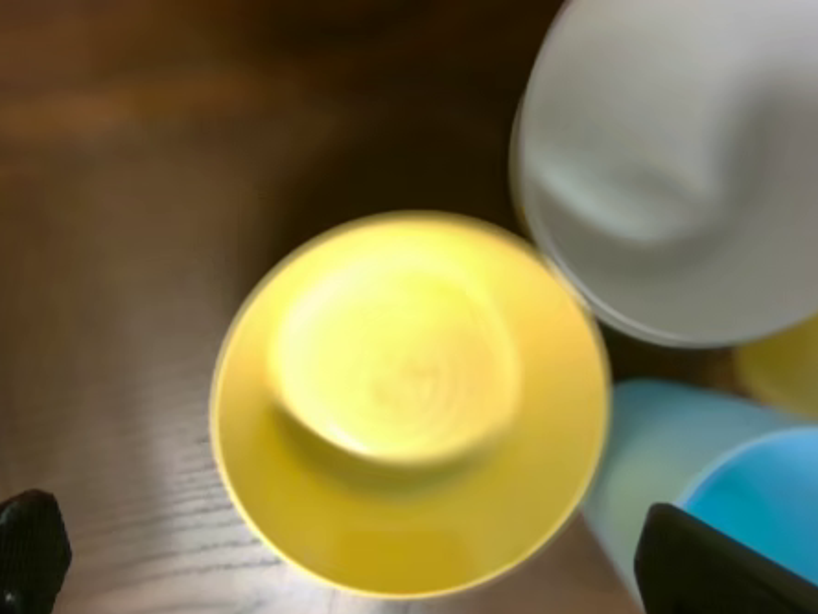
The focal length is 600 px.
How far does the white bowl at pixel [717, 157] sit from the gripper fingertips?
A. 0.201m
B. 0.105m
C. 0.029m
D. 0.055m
A.

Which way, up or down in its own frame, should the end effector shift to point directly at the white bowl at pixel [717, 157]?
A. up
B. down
A.

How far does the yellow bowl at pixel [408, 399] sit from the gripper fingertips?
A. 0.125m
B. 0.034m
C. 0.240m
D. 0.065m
A.

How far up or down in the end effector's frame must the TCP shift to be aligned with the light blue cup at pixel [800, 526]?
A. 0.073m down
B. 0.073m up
A.

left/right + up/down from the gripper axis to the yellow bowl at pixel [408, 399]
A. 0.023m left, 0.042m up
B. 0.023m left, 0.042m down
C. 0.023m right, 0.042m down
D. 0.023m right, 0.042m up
C.

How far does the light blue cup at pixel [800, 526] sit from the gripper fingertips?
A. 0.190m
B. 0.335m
A.

